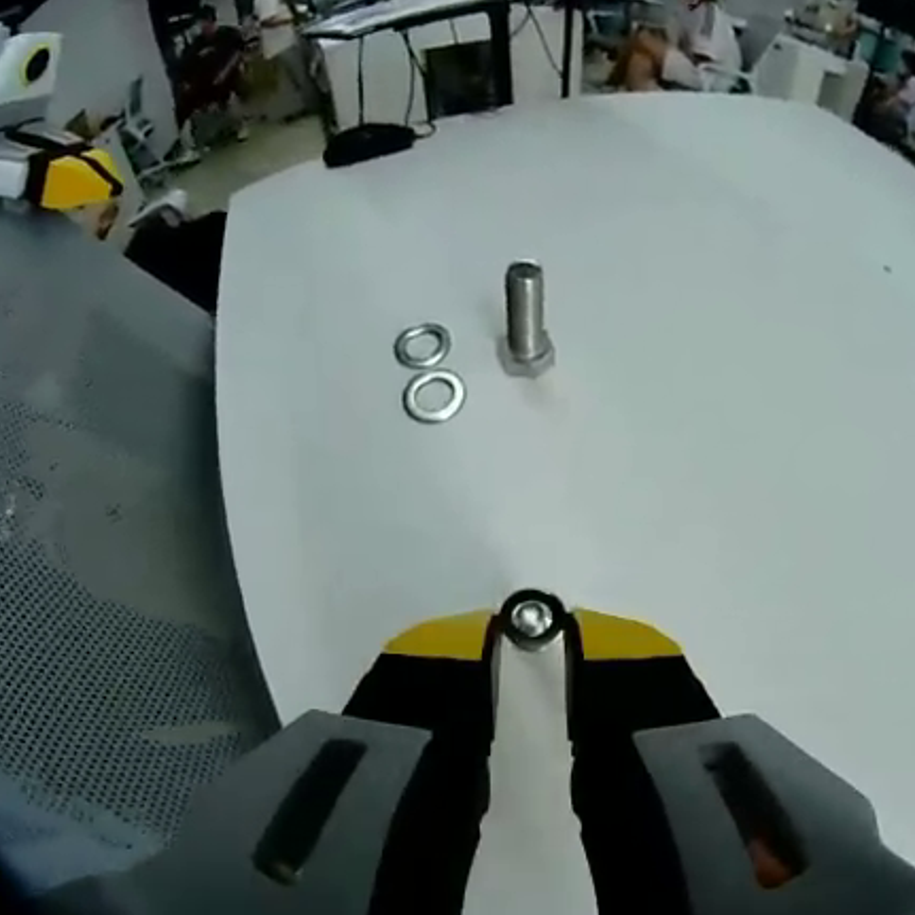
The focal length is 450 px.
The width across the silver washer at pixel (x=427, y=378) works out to 3.4 cm.
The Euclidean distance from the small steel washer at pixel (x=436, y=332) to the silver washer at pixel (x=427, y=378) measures 3.7 cm.
